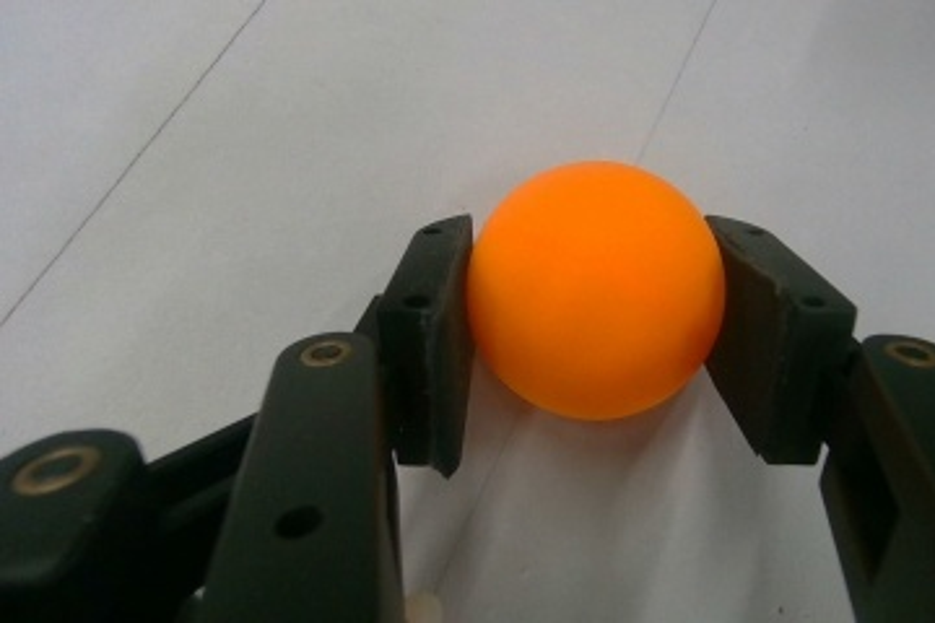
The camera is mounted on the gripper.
**Question:** How far should the jaws open to grab the orange ball? Answer in a sentence.
**Answer:** It's about 3.4 cm across.

